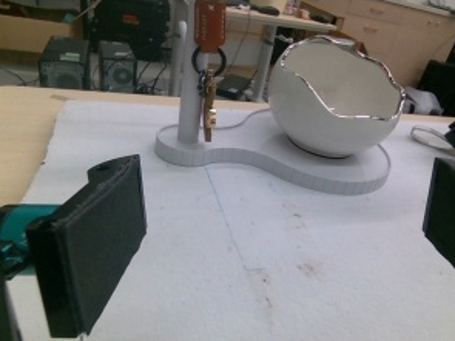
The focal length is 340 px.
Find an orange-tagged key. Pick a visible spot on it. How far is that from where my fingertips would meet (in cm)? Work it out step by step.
Where the fingertips would meet: at (279, 177), depth ≈ 11.4 cm
Orange-tagged key: at (208, 8), depth ≈ 24.3 cm
Ahead = object depth − fingertip depth = 24.3 − 11.4 = 12.9 cm
Right of the fingertips ≈ -4.1 cm
Down from the fingertips ≈ -11.4 cm
Total distance = √(ahead² + right² + down²) = √(12.9² + (-4.1)² + (-11.4)²) = 17.7 cm
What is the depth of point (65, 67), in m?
1.321
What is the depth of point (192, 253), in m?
0.216
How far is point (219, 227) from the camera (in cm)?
24.2
